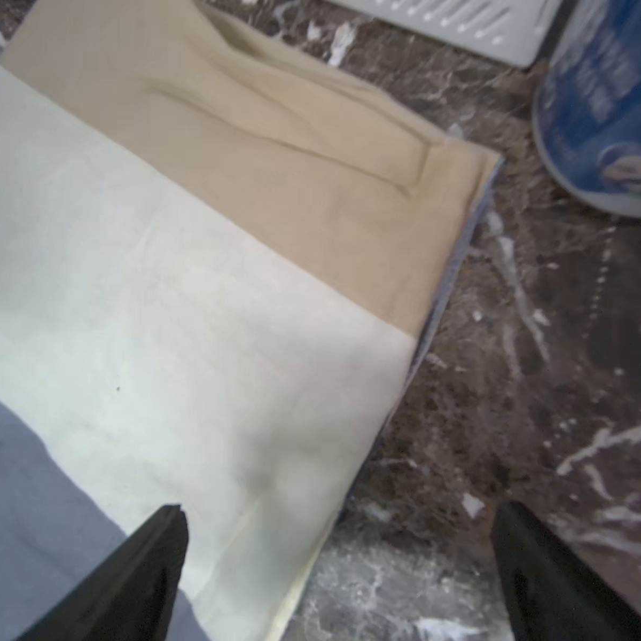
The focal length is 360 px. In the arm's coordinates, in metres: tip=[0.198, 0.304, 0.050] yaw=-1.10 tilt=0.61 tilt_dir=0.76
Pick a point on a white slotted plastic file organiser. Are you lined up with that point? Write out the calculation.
White slotted plastic file organiser: at (497, 28)
Spot straight below the gripper: (355, 484)
Gap right in the image ~ 0.049 m
Gap up in the image ~ 0.145 m
Image right, in the arm's axes = (cos(yaw), sin(yaw)) = (cos(-1.10), sin(-1.10)) = (0.454, -0.891)
Image up, in the arm's axes = (-sin(yaw), cos(yaw)) = (0.891, 0.454)
Move = gap right * image right + gap up * image up = 0.049 * (0.454, -0.891) + 0.145 * (0.891, 0.454) = (0.151, 0.022) m
New position = tip + move = (0.198, 0.304) + (0.151, 0.022) = (0.349, 0.326) m
Distance to move = sqrt(0.151**2 + 0.022**2) = 0.153 m
Lined up (within 0.02 m)? 0.153 >= 0.02, so no
